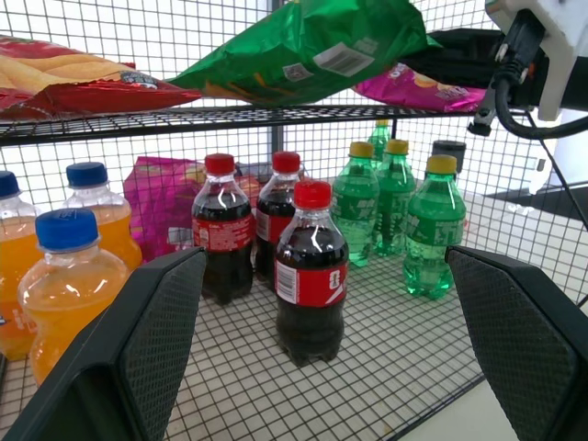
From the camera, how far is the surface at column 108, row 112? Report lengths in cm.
15.4
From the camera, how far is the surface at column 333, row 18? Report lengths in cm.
19.7
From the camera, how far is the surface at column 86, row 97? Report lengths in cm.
14.6
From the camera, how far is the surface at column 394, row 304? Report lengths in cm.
39.1
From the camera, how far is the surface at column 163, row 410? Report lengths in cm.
7.1
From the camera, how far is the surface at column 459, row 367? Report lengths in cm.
30.6
